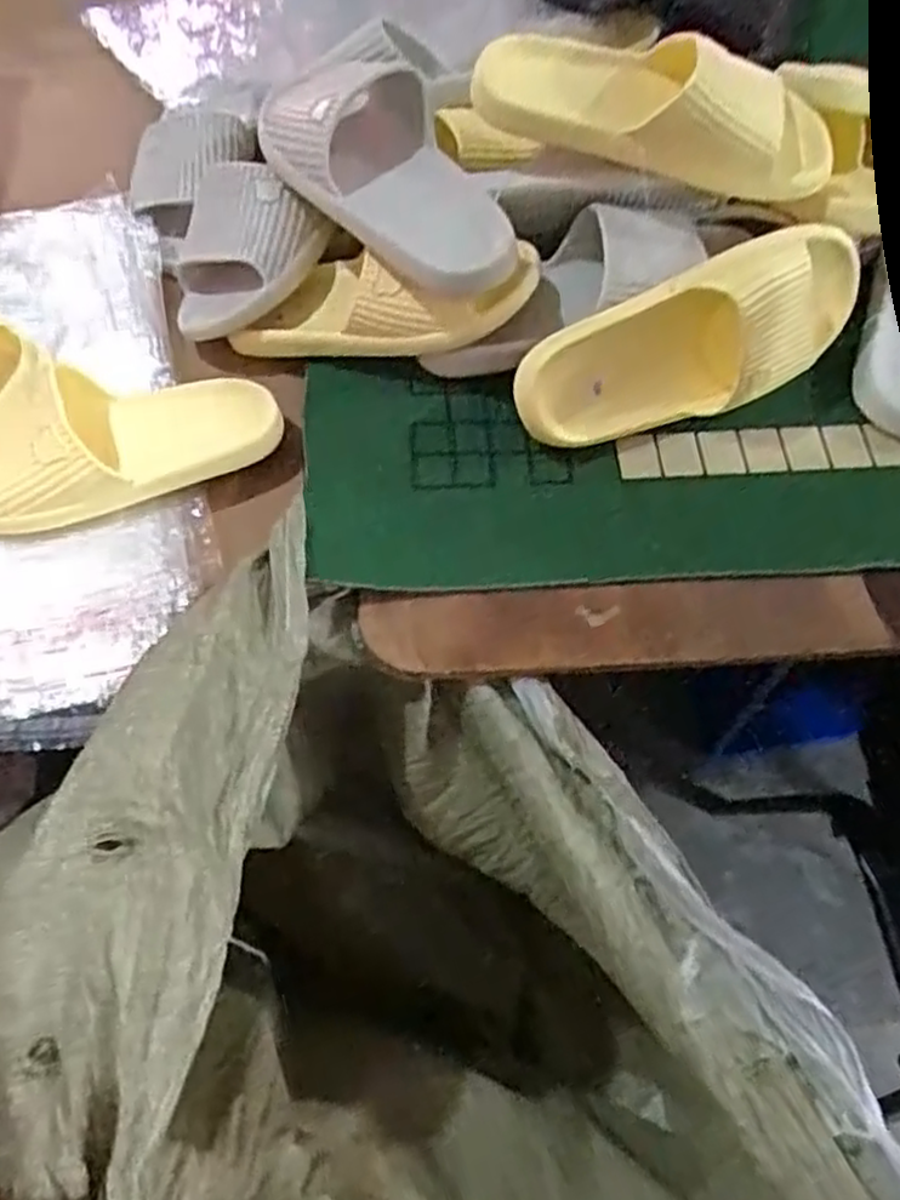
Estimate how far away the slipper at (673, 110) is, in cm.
59.6
